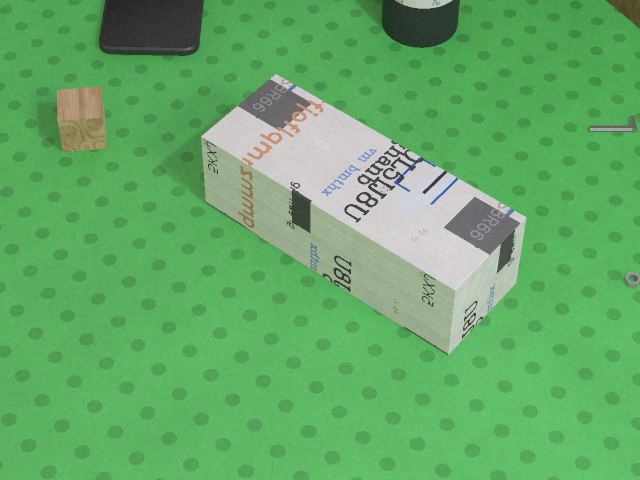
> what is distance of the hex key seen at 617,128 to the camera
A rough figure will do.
117cm.
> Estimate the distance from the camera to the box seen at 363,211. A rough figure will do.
103cm.
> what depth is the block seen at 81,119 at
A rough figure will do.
114cm.
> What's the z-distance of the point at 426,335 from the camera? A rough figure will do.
104cm.
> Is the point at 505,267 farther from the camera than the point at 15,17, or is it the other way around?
The point at 15,17.
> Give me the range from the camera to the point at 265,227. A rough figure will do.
109cm.
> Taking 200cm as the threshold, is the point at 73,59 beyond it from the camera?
No.
